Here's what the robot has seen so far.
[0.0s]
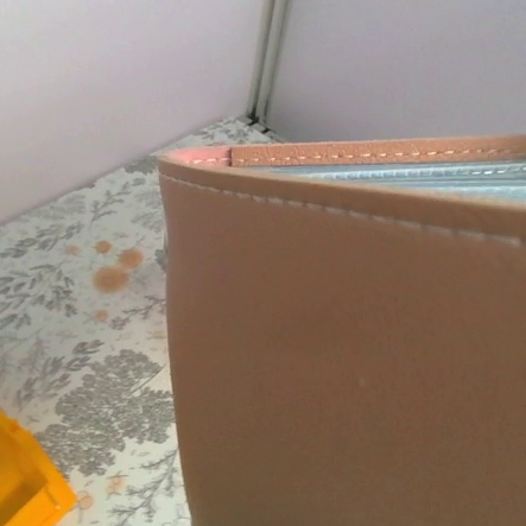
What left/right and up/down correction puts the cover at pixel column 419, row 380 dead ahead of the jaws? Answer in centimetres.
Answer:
right by 2.6cm, then up by 3.5cm
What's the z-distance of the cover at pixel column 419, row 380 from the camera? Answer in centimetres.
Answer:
~6.1cm
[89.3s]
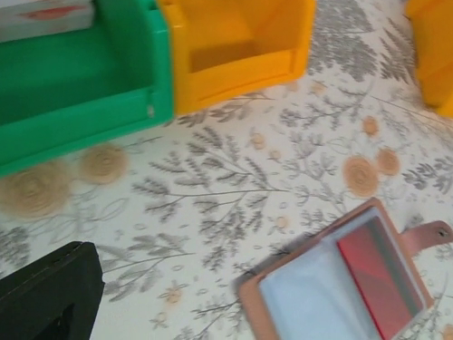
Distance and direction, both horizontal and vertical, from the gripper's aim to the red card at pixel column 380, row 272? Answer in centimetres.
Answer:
right by 8.2cm, then down by 17.9cm
